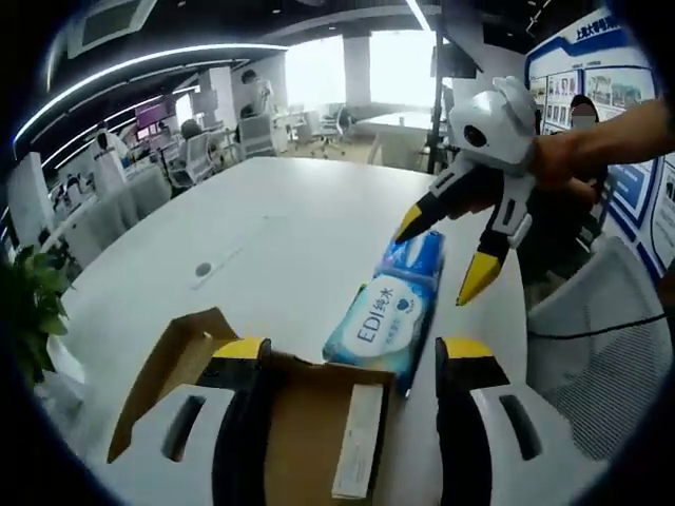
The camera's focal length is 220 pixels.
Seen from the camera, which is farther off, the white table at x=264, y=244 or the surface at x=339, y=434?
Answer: white table at x=264, y=244
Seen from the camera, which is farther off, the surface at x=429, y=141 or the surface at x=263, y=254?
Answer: surface at x=429, y=141
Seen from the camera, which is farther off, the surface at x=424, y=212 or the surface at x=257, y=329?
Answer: surface at x=257, y=329
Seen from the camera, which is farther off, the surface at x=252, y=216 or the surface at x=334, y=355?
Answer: surface at x=252, y=216
